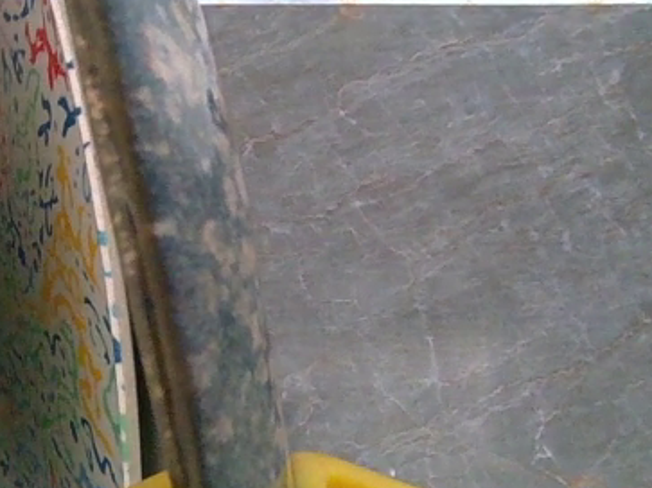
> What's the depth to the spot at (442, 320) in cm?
35.8 cm.
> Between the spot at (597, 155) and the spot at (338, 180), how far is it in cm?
14.1 cm.
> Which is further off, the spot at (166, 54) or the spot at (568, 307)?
The spot at (568, 307).
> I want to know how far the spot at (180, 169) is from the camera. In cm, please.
5.3 cm.
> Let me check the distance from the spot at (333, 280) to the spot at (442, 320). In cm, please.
5.8 cm.
